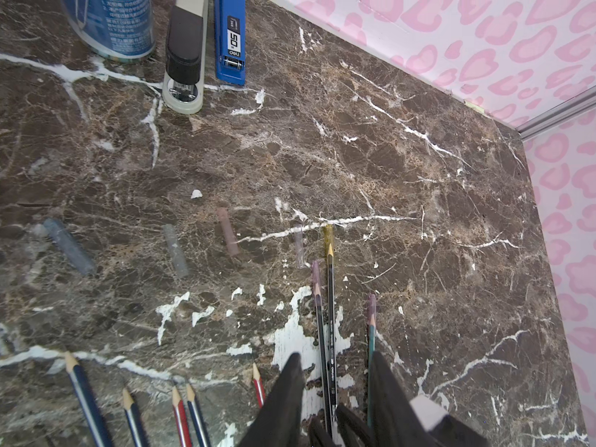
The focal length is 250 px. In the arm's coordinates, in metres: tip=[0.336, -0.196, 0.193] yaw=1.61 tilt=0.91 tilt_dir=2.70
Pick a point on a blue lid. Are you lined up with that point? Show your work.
Blue lid: at (110, 27)
Spot straight below the gripper: (242, 330)
Offset right in the image ≈ -0.140 m
Offset up in the image ≈ 0.235 m
Image right, in the arm's axes = (cos(yaw), sin(yaw)) = (cos(1.61), sin(1.61)) = (-0.039, 0.999)
Image up, in the arm's axes = (-sin(yaw), cos(yaw)) = (-0.999, -0.039)
Move = offset right × image right + offset up × image up = -0.140 × (-0.039, 0.999) + 0.235 × (-0.999, -0.039) = (-0.229, -0.149) m
Target = tip + move = (0.336, -0.196) + (-0.229, -0.149) = (0.107, -0.345) m
Length of the move = √((-0.229)² + (-0.149)²) = 0.273 m
Lined up (within 0.02 m)? 0.273 ≥ 0.02, so no
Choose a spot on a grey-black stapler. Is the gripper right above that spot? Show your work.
Grey-black stapler: at (184, 58)
Spot straight below the gripper: (242, 330)
Offset right in the image ≈ -0.082 m
Offset up in the image ≈ 0.215 m
Image right, in the arm's axes = (cos(yaw), sin(yaw)) = (cos(1.61), sin(1.61)) = (-0.039, 0.999)
Image up, in the arm's axes = (-sin(yaw), cos(yaw)) = (-0.999, -0.039)
Move = offset right × image right + offset up × image up = -0.082 × (-0.039, 0.999) + 0.215 × (-0.999, -0.039) = (-0.212, -0.090) m
Target = tip + move = (0.336, -0.196) + (-0.212, -0.090) = (0.124, -0.286) m
Length of the move = √((-0.212)² + (-0.090)²) = 0.230 m
Lined up (within 0.02 m)? 0.230 ≥ 0.02, so no
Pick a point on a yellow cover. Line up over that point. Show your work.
Yellow cover: at (328, 235)
Spot straight below the gripper: (242, 330)
Offset right in the image ≈ 0.093 m
Offset up in the image ≈ 0.099 m
Image right, in the arm's axes = (cos(yaw), sin(yaw)) = (cos(1.61), sin(1.61)) = (-0.039, 0.999)
Image up, in the arm's axes = (-sin(yaw), cos(yaw)) = (-0.999, -0.039)
Move = offset right × image right + offset up × image up = 0.093 × (-0.039, 0.999) + 0.099 × (-0.999, -0.039) = (-0.103, 0.089) m
Target = tip + move = (0.336, -0.196) + (-0.103, 0.089) = (0.233, -0.107) m
Length of the move = √((-0.103)² + 0.089²) = 0.136 m
Lined up to begin with (within 0.02 m)? 0.136 ≥ 0.02, so no
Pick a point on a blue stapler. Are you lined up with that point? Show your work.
Blue stapler: at (229, 42)
Spot straight below the gripper: (242, 330)
Offset right in the image ≈ -0.048 m
Offset up in the image ≈ 0.276 m
Image right, in the arm's axes = (cos(yaw), sin(yaw)) = (cos(1.61), sin(1.61)) = (-0.039, 0.999)
Image up, in the arm's axes = (-sin(yaw), cos(yaw)) = (-0.999, -0.039)
Move = offset right × image right + offset up × image up = -0.048 × (-0.039, 0.999) + 0.276 × (-0.999, -0.039) = (-0.274, -0.059) m
Target = tip + move = (0.336, -0.196) + (-0.274, -0.059) = (0.062, -0.255) m
Length of the move = √((-0.274)² + (-0.059)²) = 0.280 m
Lined up (within 0.02 m)? 0.280 ≥ 0.02, so no
